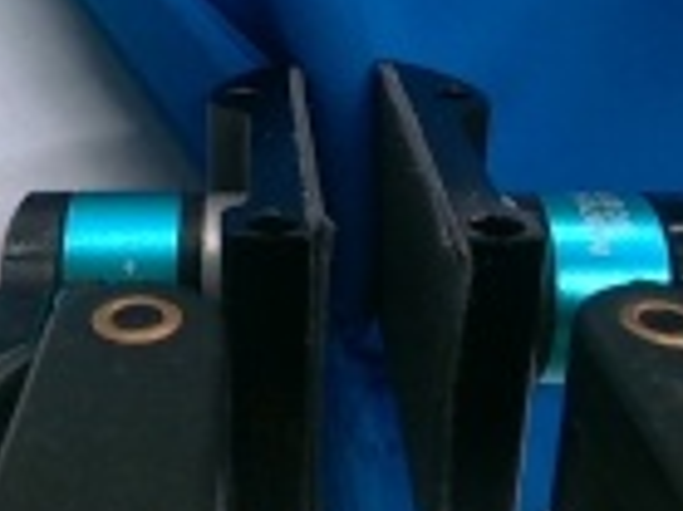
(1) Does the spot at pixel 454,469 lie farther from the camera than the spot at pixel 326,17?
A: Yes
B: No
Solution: B
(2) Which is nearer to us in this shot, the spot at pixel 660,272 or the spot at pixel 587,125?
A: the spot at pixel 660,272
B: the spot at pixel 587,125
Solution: A
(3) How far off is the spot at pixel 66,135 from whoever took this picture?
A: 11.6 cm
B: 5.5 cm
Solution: A
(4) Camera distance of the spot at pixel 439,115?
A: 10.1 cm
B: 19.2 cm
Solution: A
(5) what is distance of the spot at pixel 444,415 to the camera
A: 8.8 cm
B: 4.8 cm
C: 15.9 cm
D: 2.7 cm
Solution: A
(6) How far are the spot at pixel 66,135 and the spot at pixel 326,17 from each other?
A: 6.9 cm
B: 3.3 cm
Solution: B
